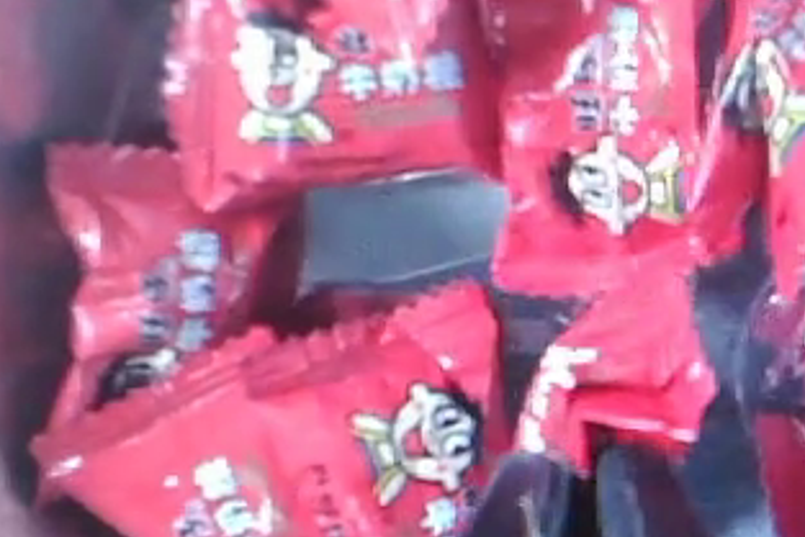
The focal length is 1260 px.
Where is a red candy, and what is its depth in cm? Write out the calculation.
Location: (284, 93)
Edges: (166, 86), (479, 41)
Apparent size = √((479 − 166)² + (86 − 41)²) = 316 px
Real size ≈ 3.6 cm
Distance from the camera = focal length × real size ÷ apparent size = 1260 × 3.6 ÷ 316 = 14.4 cm
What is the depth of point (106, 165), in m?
0.147
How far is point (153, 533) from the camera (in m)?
0.151
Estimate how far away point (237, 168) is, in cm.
14.6
